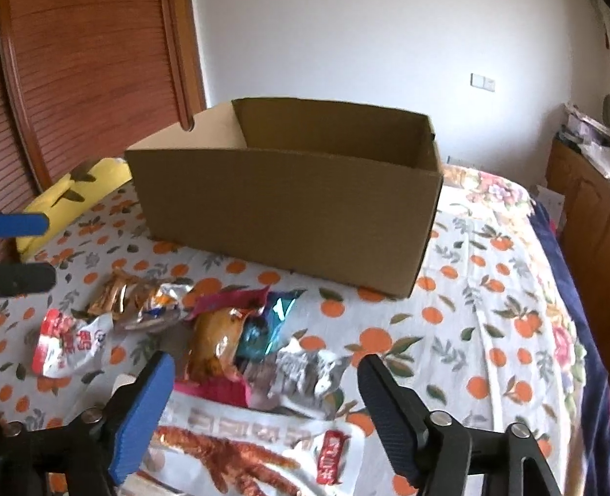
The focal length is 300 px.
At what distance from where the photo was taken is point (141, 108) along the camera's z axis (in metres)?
0.896

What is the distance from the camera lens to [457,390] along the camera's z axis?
0.620 ft

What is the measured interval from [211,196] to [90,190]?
0.527 metres

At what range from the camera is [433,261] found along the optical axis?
30.6 cm

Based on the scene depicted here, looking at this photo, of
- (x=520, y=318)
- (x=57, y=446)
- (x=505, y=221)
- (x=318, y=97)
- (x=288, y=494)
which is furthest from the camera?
(x=318, y=97)

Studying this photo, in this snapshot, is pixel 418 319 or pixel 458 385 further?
pixel 418 319

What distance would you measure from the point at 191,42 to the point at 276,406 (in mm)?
2304

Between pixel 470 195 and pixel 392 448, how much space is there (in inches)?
45.63

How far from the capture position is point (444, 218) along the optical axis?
377 millimetres

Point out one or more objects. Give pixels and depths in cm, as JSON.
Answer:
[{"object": "silver packet", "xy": [303, 373], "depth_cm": 18.7}, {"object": "large white packet", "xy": [254, 456], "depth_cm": 14.0}, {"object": "open cardboard box", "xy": [289, 197], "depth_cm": 23.9}, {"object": "yellow plush", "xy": [79, 193], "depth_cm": 57.0}, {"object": "wooden slatted door", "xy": [89, 75], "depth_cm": 63.6}, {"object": "red-and-white packet", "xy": [67, 344], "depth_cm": 19.3}]

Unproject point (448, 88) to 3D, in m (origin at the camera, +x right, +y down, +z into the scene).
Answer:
(0.931, -1.013, 1.552)

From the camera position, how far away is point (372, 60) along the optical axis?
1.605 m

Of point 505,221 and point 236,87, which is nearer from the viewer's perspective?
point 505,221

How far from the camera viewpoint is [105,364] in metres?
0.197

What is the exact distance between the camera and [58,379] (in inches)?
6.96

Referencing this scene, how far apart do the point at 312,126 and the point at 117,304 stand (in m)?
0.350

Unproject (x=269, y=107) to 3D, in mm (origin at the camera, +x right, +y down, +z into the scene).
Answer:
(-48, -217, 425)

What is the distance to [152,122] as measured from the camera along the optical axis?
3.177 feet
